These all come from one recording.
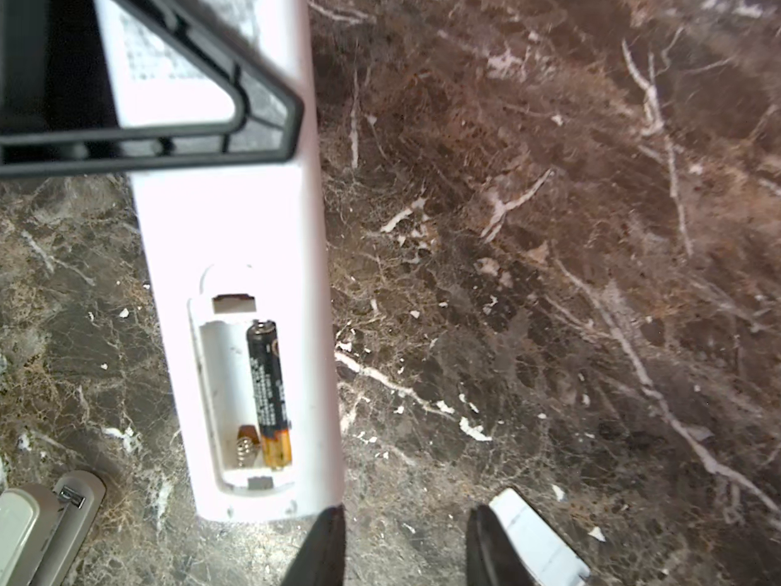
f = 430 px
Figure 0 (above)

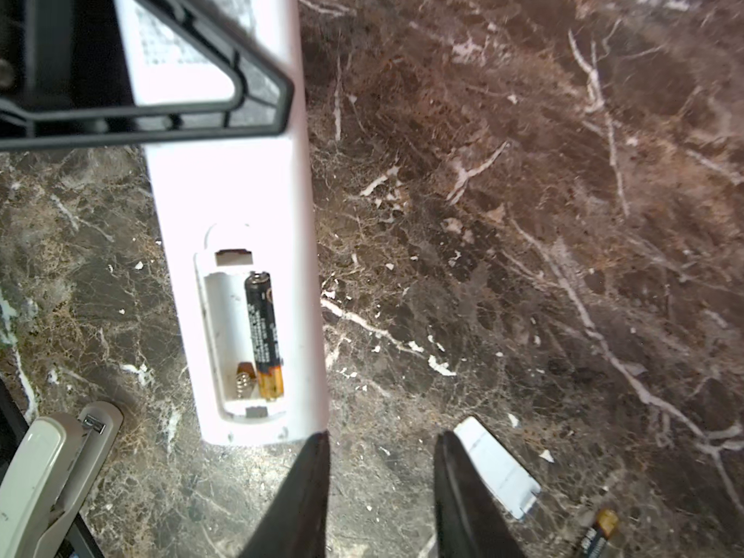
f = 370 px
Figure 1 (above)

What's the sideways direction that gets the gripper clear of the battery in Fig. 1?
right
